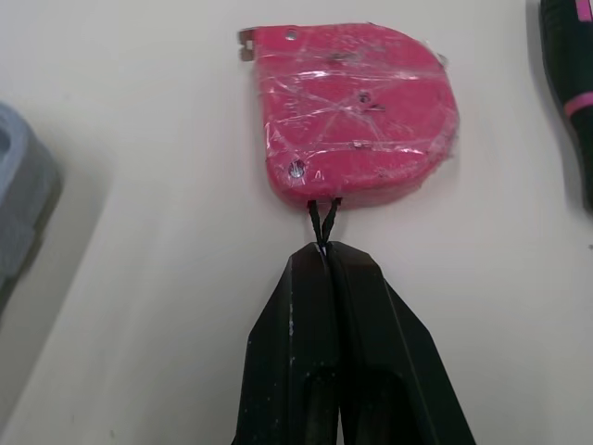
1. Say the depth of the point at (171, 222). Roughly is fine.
10 centimetres
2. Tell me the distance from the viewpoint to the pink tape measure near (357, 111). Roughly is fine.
10 centimetres
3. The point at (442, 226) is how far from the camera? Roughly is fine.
10 centimetres
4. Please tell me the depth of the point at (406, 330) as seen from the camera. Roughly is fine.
6 centimetres
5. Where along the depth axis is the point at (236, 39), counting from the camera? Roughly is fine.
13 centimetres
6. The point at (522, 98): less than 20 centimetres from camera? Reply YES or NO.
YES
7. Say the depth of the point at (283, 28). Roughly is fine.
11 centimetres
